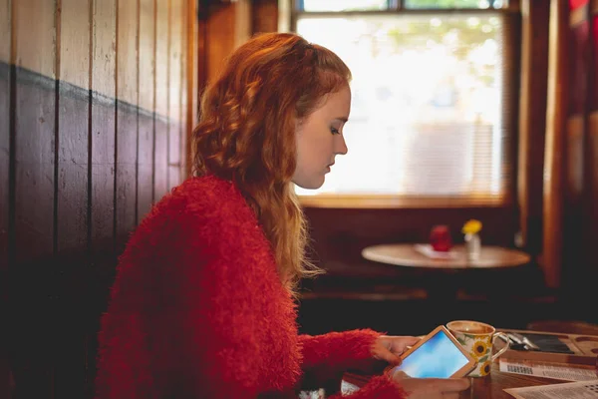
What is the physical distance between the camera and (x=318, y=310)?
13.1ft

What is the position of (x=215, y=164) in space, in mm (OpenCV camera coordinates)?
(-171, -73, 1080)

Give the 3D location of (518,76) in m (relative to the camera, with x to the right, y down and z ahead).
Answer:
(1.87, -1.05, 4.48)

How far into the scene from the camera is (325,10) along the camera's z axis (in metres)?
4.67

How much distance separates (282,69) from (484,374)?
0.77 m

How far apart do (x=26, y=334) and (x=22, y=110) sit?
435 millimetres

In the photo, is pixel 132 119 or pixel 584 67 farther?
pixel 584 67

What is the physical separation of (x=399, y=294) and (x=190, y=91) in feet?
7.93

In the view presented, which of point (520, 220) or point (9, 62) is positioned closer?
point (9, 62)

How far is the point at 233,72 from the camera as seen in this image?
1.14m

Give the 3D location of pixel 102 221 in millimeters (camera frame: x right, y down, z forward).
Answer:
(-522, 59, 1394)

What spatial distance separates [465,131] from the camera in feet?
14.8

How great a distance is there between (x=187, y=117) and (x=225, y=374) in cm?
161

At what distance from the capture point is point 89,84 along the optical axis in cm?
129

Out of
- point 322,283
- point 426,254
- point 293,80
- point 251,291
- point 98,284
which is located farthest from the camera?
point 322,283

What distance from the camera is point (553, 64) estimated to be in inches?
154

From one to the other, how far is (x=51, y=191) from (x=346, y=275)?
3.45m

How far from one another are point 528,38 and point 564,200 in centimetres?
137

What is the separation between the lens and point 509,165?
14.8 ft

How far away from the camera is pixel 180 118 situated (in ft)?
7.11

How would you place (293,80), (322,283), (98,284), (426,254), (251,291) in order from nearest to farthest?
1. (251,291)
2. (293,80)
3. (98,284)
4. (426,254)
5. (322,283)

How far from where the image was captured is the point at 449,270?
3.08m

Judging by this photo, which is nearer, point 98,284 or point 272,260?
point 272,260
